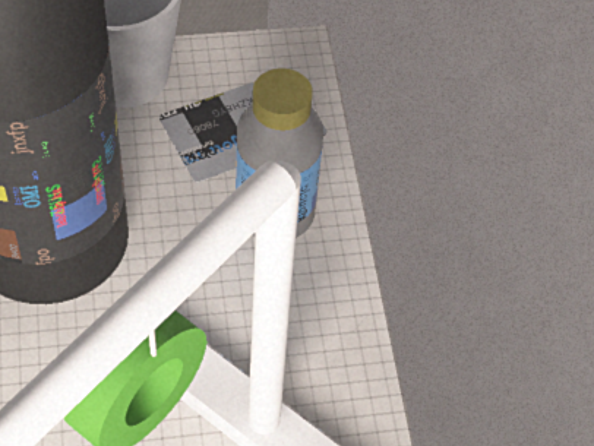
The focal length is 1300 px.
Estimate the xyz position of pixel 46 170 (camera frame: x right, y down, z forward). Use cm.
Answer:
(-11.5, -2.4, 59.9)

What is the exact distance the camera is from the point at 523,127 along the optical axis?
66.62 inches

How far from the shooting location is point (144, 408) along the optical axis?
51.4 centimetres

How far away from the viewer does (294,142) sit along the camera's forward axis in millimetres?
658

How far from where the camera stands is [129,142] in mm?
756

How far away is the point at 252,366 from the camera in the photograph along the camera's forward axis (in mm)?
593

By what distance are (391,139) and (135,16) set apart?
91.8 centimetres

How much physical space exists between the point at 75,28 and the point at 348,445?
253 millimetres

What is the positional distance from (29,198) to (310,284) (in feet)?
0.556

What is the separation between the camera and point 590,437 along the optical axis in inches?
56.91

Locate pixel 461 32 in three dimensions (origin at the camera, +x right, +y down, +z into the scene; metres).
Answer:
(0.226, -0.262, 1.781)

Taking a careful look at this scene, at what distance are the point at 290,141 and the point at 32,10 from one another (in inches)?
7.01

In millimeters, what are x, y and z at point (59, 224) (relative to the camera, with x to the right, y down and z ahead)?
(-116, 1, 636)

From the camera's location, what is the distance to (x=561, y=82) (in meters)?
1.739

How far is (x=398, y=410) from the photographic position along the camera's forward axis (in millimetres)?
667

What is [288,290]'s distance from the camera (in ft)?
1.760
